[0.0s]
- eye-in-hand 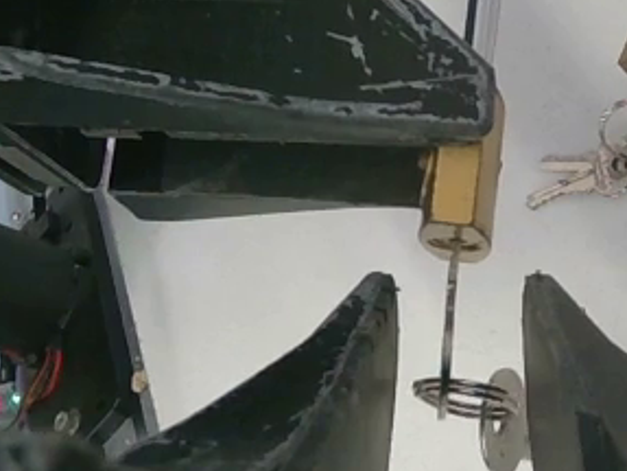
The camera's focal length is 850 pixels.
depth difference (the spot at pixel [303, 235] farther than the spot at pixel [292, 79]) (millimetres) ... 241
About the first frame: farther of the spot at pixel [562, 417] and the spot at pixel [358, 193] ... spot at pixel [358, 193]
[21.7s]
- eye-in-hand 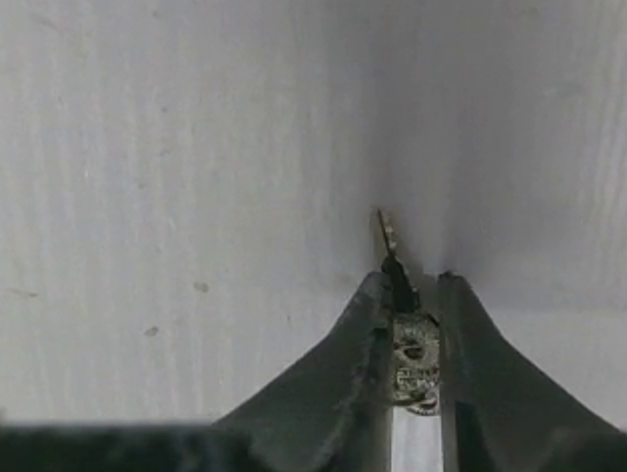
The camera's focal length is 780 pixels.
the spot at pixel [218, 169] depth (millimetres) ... 147
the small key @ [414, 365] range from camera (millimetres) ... 151
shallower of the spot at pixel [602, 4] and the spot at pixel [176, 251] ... spot at pixel [602, 4]
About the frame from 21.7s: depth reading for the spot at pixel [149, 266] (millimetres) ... 161
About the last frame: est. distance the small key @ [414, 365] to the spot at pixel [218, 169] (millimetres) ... 53
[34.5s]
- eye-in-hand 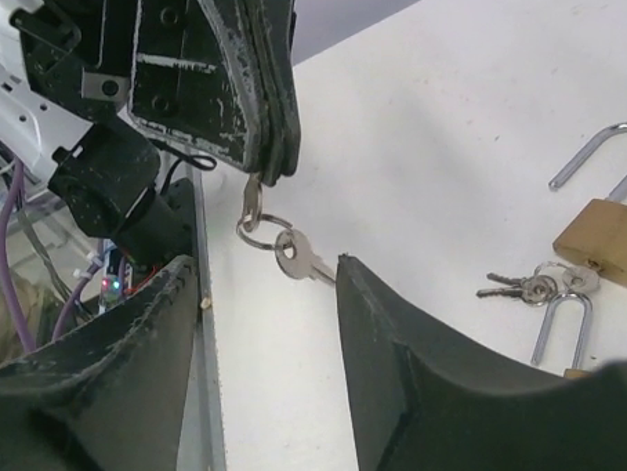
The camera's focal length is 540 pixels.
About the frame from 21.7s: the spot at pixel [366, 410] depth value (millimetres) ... 83
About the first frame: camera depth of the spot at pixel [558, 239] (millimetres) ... 273
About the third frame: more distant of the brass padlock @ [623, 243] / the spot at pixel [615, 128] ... spot at pixel [615, 128]
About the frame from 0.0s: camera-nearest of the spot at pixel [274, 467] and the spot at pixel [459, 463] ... spot at pixel [274, 467]
